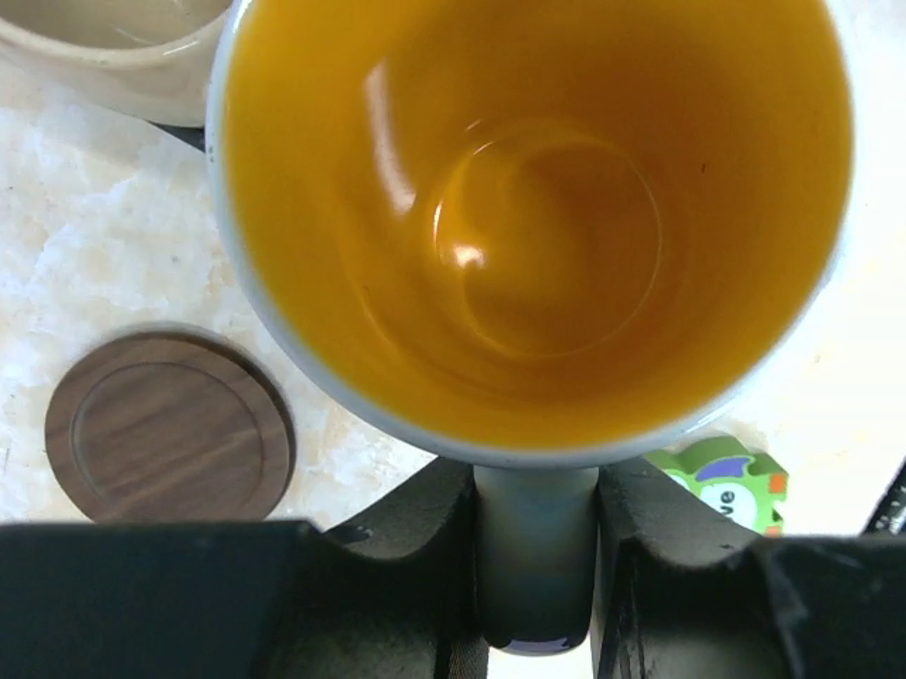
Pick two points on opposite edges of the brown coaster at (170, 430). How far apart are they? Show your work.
Physical span ~ 9.0 cm
Opposite edges: (46, 427), (290, 427)
Span in pixels = 290 - 46 = 244 px
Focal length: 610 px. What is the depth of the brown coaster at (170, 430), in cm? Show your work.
Distance = focal length * physical span / span in pixels = 610 * 9.0 / 244 = 22.5 cm
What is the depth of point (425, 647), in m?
0.060
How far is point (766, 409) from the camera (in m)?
0.264
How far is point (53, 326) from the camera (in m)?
0.223
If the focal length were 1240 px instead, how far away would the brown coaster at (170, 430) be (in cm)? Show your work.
Distance = focal length * physical span / span in pixels = 1240 * 9.0 / 244 = 45.7 cm
